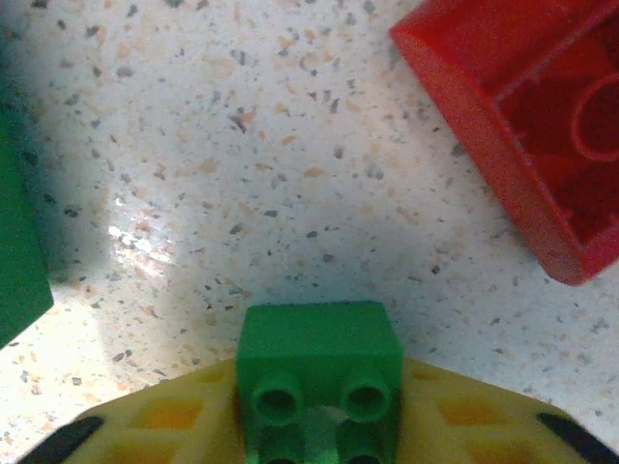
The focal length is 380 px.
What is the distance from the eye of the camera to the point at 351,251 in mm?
84

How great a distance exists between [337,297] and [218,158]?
40mm

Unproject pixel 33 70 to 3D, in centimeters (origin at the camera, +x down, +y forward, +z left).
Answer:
(-3.1, 6.9, 5.1)

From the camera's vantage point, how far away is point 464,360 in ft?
0.31

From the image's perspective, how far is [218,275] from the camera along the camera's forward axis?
84mm

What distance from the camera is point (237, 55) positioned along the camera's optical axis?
71mm

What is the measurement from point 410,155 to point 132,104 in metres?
0.06

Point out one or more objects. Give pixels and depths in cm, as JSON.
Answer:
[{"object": "green brick", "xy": [319, 367], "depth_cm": 7.1}]

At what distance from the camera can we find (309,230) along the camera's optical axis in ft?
0.27

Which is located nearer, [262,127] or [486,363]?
[262,127]

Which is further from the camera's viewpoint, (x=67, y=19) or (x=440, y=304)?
(x=440, y=304)

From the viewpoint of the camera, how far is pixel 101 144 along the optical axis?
0.07 m

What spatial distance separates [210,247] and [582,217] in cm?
7.0

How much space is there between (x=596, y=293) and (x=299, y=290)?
0.240ft

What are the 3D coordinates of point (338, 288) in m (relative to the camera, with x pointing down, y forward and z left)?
(0.012, 0.087, -0.006)

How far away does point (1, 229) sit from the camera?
0.214 ft

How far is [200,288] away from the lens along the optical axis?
0.277ft
